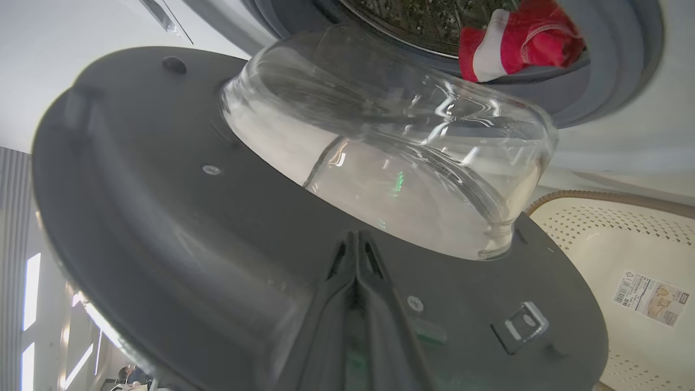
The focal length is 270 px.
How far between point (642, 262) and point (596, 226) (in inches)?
3.27

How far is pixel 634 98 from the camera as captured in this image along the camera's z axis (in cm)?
21.1

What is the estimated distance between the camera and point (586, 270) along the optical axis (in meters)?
0.454

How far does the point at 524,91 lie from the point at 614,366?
389 mm

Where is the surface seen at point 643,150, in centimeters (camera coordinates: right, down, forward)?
(28.9, -4.3, 24.7)

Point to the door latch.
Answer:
(522, 320)

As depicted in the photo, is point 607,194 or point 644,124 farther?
point 607,194

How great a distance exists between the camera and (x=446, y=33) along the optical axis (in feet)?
1.152

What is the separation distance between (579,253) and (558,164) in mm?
192

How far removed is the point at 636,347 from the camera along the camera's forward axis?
36.8 cm

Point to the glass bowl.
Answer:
(391, 163)

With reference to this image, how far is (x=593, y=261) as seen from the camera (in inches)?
17.73

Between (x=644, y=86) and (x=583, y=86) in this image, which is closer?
(x=644, y=86)

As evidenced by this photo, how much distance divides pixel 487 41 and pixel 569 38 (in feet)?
0.289

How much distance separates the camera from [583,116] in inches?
9.89

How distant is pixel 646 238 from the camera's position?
0.394m

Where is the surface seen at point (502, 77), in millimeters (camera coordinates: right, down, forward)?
(199, -148, 336)

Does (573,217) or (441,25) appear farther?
(573,217)

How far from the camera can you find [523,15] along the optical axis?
1.001 ft
